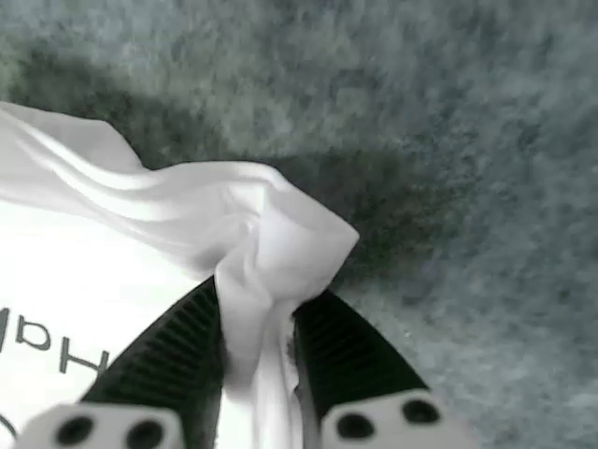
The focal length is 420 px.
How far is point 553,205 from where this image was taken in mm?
103

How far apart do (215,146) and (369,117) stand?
48mm

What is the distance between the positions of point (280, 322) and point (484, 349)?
61 millimetres

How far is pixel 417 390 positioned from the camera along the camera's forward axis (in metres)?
0.082

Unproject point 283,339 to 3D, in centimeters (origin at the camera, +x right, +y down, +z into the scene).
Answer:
(-0.3, 3.3, 11.7)

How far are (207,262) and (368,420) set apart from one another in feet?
0.244

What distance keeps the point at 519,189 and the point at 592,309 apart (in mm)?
38

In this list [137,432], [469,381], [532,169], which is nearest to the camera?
[137,432]

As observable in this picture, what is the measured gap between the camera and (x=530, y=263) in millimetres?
110

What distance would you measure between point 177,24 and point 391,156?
69 millimetres

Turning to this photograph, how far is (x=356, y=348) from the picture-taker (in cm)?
9.5

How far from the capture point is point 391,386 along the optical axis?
8.4 centimetres

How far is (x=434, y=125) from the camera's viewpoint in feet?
0.343

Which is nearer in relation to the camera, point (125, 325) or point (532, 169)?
point (532, 169)

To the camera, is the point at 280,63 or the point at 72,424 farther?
the point at 280,63

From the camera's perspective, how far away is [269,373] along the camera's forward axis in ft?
0.386

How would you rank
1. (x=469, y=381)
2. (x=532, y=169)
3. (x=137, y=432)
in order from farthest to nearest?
1. (x=469, y=381)
2. (x=532, y=169)
3. (x=137, y=432)

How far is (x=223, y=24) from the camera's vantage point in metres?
0.113

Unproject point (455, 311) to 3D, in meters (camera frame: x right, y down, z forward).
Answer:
(0.047, 0.027, 0.124)

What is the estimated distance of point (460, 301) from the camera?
0.400 ft

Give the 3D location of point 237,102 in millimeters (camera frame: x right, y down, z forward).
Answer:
(-16, -33, 121)

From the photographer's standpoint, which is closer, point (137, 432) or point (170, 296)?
point (137, 432)

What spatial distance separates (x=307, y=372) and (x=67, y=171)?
9.8cm
